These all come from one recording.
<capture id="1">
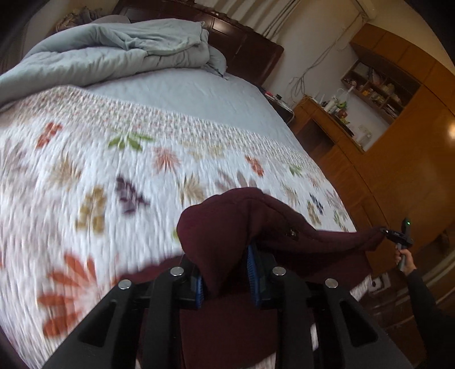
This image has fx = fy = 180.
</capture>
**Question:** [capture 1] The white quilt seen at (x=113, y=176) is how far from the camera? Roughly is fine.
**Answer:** 28 centimeters

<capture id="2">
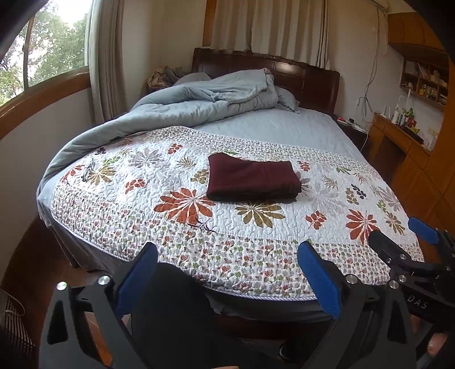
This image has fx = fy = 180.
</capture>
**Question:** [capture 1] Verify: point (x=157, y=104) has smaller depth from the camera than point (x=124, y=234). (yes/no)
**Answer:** no

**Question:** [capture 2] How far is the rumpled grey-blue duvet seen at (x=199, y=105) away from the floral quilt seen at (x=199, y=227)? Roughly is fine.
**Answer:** 96 centimeters

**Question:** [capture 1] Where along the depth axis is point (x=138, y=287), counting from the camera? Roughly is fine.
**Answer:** 7 centimeters

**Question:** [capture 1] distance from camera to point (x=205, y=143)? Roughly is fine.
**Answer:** 50 centimeters

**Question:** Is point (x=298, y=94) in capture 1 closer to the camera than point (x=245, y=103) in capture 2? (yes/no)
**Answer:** no

